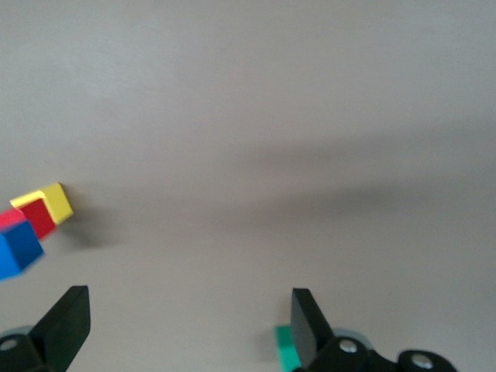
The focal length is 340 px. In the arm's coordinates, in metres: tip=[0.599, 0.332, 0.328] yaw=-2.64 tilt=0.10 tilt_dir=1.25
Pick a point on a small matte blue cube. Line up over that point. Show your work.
Small matte blue cube: pixel (0, 255)
Going straight down, the gripper lands at: (223, 171)
Error right in the picture ≈ -0.239 m
Error up in the picture ≈ -0.066 m
Picture right, in the arm's axes = (cos(yaw), sin(yaw)) = (cos(-2.64), sin(-2.64)) = (-0.877, -0.481)
Picture up, in the arm's axes = (-sin(yaw), cos(yaw)) = (0.481, -0.877)
Move = error right · picture right + error up · picture up = -0.239 · (-0.877, -0.481) + (-0.066) · (0.481, -0.877) = (0.178, 0.173) m
New position = tip + move = (0.599, 0.332) + (0.178, 0.173) = (0.777, 0.505) m
Distance to move = √(0.178² + 0.173²) = 0.248 m
Lined up to begin with (within 0.02 m)? 0.248 ≥ 0.02, so no
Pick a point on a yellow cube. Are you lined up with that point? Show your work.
Yellow cube: pixel (53, 196)
Going straight down, the gripper lands at: (223, 171)
Error right in the picture ≈ -0.238 m
Error up in the picture ≈ -0.030 m
Picture right, in the arm's axes = (cos(yaw), sin(yaw)) = (cos(-2.64), sin(-2.64)) = (-0.877, -0.481)
Picture up, in the arm's axes = (-sin(yaw), cos(yaw)) = (0.481, -0.877)
Move = error right · picture right + error up · picture up = -0.238 · (-0.877, -0.481) + (-0.030) · (0.481, -0.877) = (0.194, 0.141) m
New position = tip + move = (0.599, 0.332) + (0.194, 0.141) = (0.793, 0.473) m
Distance to move = √(0.194² + 0.141²) = 0.240 m
Lined up (within 0.02 m)? 0.240 ≥ 0.02, so no
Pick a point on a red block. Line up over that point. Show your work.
Red block: pixel (34, 212)
Going straight down, the gripper lands at: (223, 171)
Error right in the picture ≈ -0.239 m
Error up in the picture ≈ -0.038 m
Picture right, in the arm's axes = (cos(yaw), sin(yaw)) = (cos(-2.64), sin(-2.64)) = (-0.877, -0.481)
Picture up, in the arm's axes = (-sin(yaw), cos(yaw)) = (0.481, -0.877)
Move = error right · picture right + error up · picture up = -0.239 · (-0.877, -0.481) + (-0.038) · (0.481, -0.877) = (0.191, 0.148) m
New position = tip + move = (0.599, 0.332) + (0.191, 0.148) = (0.790, 0.480) m
Distance to move = √(0.191² + 0.148²) = 0.242 m
Lined up to begin with (within 0.02 m)? 0.242 ≥ 0.02, so no
